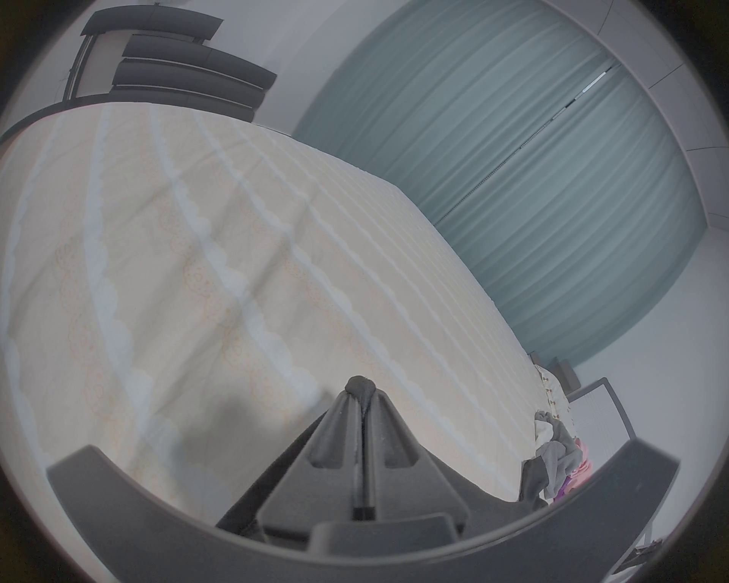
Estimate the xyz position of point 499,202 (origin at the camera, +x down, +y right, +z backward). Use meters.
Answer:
(-0.592, 0.906, -1.075)

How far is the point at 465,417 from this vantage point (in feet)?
0.659

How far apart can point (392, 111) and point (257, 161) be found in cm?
156.4

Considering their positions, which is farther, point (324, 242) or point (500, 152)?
point (500, 152)

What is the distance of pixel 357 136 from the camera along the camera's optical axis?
4.481ft

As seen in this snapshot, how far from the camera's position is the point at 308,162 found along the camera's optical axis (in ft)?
1.179

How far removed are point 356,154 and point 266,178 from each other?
60.93 inches

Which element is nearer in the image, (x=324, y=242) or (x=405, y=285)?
(x=324, y=242)

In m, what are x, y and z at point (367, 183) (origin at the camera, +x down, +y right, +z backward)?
(-0.361, 0.016, -0.608)

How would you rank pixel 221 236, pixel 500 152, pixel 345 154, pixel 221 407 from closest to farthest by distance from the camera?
pixel 221 407
pixel 221 236
pixel 500 152
pixel 345 154

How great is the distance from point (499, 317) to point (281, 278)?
1.076m

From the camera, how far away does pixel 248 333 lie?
108mm

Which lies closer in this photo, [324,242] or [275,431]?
[275,431]

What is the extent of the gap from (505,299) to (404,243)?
4.139ft

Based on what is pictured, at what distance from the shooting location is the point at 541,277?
108.5 cm

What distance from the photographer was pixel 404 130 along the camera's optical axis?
1.193 meters

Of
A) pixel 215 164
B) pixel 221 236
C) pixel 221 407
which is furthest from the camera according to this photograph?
pixel 215 164

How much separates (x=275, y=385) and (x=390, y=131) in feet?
5.660

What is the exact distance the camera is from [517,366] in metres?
0.576

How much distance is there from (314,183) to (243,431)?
0.344 metres

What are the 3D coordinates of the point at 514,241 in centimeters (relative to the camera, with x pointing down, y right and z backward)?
(-33.7, 102.5, -110.8)

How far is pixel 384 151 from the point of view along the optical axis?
1.311m

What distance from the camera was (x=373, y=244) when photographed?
0.305 meters
